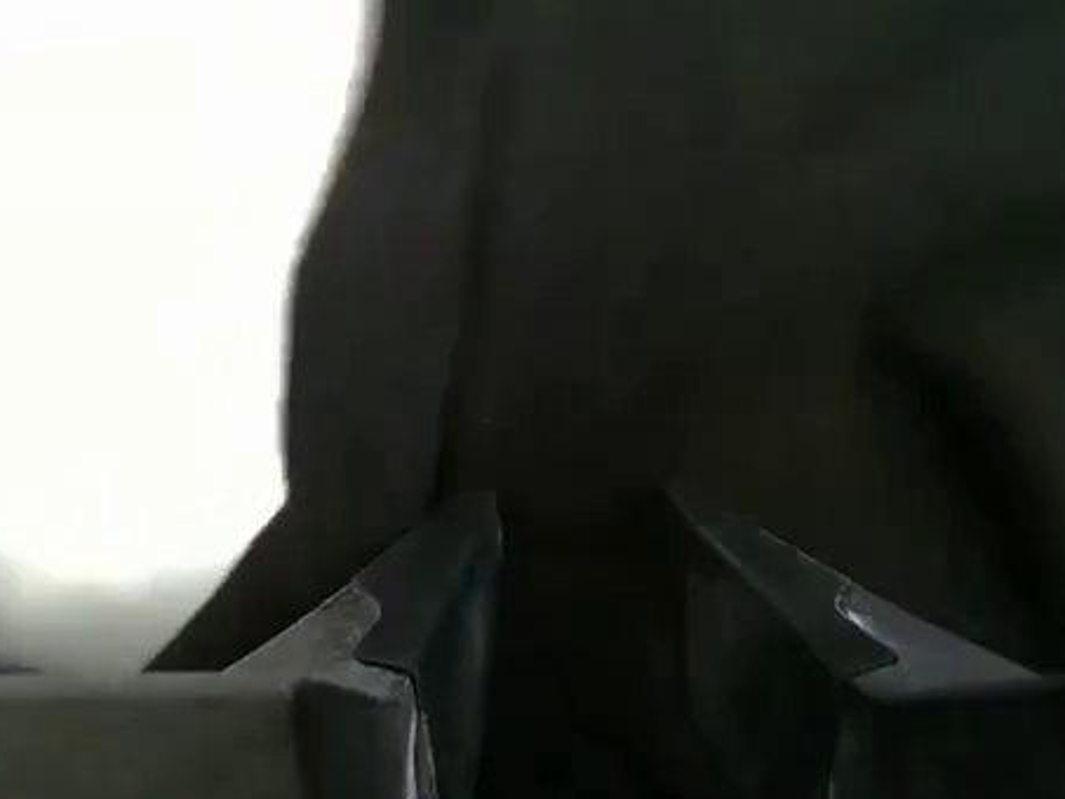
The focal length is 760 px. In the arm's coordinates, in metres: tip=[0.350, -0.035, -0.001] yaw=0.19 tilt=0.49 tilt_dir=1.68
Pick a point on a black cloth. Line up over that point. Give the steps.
Black cloth: at (581, 471)
Spot straight below the gripper: (570, 523)
Offset right in the image ~ 0.001 m
Offset up in the image ~ 0.007 m
Image right, in the arm's axes = (cos(yaw), sin(yaw)) = (cos(0.19), sin(0.19)) = (0.982, 0.189)
Image up, in the arm's axes = (-sin(yaw), cos(yaw)) = (-0.189, 0.982)
Move = offset right * image right + offset up * image up = 0.001 * (0.982, 0.189) + 0.007 * (-0.189, 0.982) = (0.000, 0.007) m
New position = tip + move = (0.350, -0.035) + (0.000, 0.007) = (0.350, -0.028) m
Length of the move = sqrt(0.000**2 + 0.007**2) = 0.007 m
Lined up before the move (within 0.02 m)? 0.007 < 0.02, so yes
